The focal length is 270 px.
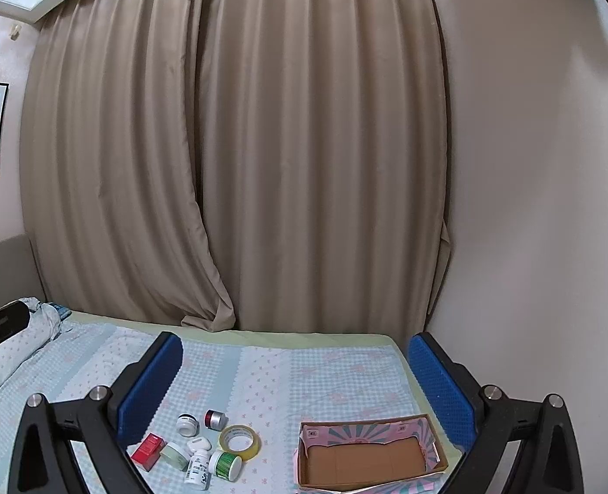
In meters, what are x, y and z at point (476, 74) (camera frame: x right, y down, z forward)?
(0.563, -0.565, 0.597)

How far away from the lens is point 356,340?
3.192 feet

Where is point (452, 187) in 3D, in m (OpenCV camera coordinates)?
(0.539, -0.220, 0.850)

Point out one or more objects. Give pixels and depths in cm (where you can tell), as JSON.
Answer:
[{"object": "open pink cardboard box", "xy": [369, 457], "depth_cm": 47.7}, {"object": "wall", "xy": [532, 179]}]

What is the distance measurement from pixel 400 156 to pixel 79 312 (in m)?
1.580

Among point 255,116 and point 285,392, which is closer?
point 285,392

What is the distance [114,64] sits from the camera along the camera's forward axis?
70.3 centimetres

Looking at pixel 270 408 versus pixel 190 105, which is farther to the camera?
pixel 190 105

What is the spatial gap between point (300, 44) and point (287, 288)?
906 millimetres

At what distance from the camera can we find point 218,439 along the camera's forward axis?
49.6 centimetres

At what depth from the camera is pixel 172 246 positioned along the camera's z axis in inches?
35.75

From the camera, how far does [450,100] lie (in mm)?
786

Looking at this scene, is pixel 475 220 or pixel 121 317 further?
pixel 121 317

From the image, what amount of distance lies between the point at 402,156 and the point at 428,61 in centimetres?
39.9

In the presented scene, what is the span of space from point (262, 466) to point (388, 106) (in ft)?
3.661

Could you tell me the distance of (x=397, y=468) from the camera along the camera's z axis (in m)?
0.436

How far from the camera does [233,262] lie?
3.212ft

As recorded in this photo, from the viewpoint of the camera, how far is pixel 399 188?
878mm
